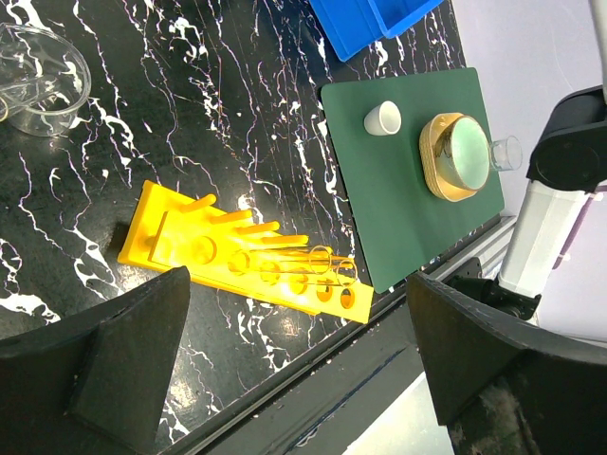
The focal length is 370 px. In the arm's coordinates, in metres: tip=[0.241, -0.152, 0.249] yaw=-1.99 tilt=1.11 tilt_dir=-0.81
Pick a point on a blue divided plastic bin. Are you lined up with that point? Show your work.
Blue divided plastic bin: at (353, 24)
Where the gripper would land if lowered vertically: (141, 273)
Error right in the image ≈ 0.211 m
Error up in the image ≈ 0.308 m
Image right, in the arm's axes = (cos(yaw), sin(yaw)) = (cos(-1.99), sin(-1.99)) = (-0.407, -0.913)
Image up, in the arm's axes = (-sin(yaw), cos(yaw)) = (0.913, -0.407)
Move = error right × image right + error up × image up = 0.211 × (-0.407, -0.913) + 0.308 × (0.913, -0.407) = (0.195, -0.318) m
New position = tip + move = (0.241, -0.152) + (0.195, -0.318) = (0.436, -0.470) m
Length of the move = √(0.195² + (-0.318)²) = 0.373 m
Lined up (within 0.02 m)? 0.373 ≥ 0.02, so no
